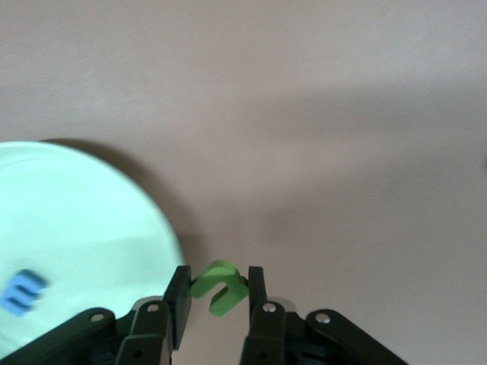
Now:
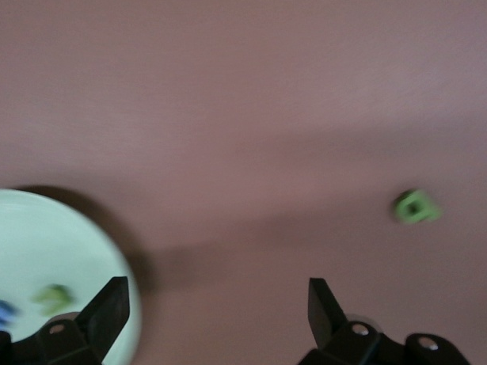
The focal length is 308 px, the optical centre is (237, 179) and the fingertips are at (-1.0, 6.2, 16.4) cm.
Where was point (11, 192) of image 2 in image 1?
[45, 146]
